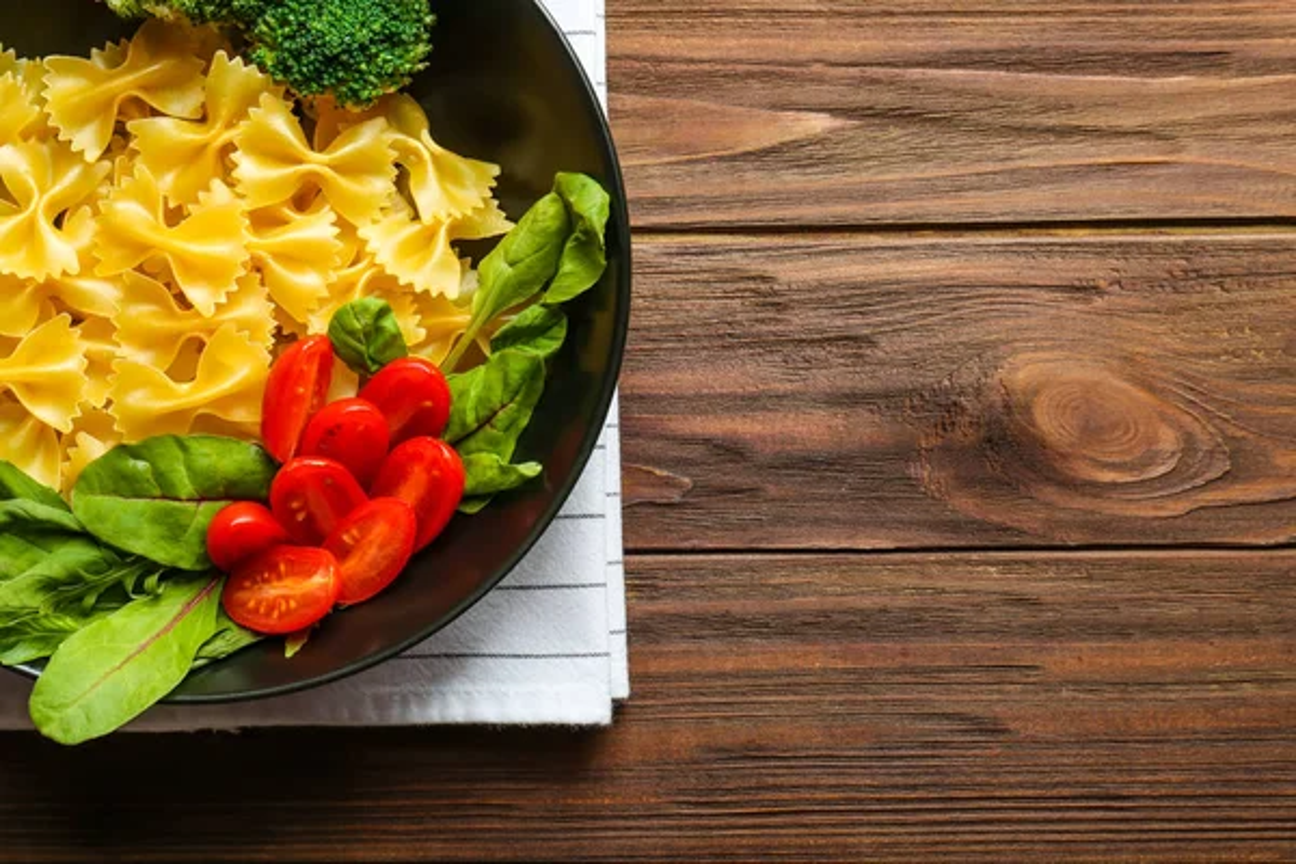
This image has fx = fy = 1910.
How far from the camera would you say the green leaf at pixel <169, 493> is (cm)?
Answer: 47.7 cm
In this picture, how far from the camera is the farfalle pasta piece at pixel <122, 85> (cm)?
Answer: 49.8 cm
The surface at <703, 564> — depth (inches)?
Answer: 21.3 in
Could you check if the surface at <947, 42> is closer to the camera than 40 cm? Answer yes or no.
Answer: No
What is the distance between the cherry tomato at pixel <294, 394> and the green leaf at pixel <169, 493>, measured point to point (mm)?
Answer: 40 mm
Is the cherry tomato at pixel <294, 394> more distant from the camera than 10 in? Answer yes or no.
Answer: Yes
